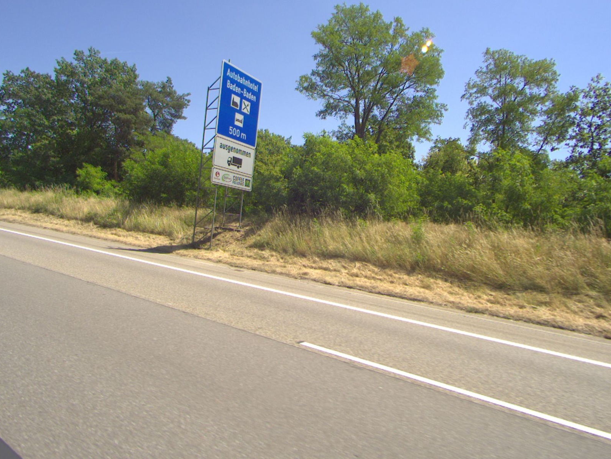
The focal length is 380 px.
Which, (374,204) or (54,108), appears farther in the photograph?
(54,108)

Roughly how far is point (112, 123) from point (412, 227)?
39.4 metres

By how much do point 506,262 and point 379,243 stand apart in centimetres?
476

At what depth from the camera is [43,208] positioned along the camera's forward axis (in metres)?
30.8

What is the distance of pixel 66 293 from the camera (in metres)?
6.86

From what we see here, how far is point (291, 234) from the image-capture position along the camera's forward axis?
1851cm

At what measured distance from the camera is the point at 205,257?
58.0 ft

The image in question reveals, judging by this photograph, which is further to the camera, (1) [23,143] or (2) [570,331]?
(1) [23,143]

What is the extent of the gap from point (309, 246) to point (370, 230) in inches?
111

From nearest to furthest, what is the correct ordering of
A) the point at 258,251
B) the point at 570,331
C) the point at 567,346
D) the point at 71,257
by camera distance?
1. the point at 567,346
2. the point at 570,331
3. the point at 71,257
4. the point at 258,251

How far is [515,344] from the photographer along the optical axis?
306 inches

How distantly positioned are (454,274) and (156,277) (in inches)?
395

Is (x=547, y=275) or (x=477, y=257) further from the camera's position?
(x=477, y=257)

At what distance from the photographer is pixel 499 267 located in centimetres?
1302

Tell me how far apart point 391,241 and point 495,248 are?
3910 mm

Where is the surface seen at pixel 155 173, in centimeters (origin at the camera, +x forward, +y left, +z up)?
(2773, 1095, 392)

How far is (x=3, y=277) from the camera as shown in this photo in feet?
25.2

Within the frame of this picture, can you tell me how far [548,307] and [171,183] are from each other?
2266 cm

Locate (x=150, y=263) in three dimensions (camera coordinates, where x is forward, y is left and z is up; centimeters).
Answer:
(1424, 584, -123)

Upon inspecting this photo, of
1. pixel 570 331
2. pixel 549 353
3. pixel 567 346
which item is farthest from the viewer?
pixel 570 331

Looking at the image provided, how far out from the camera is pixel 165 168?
87.6 feet

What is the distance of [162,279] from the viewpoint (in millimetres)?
10195

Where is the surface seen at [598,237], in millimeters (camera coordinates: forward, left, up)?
(12711, -9939, -265)
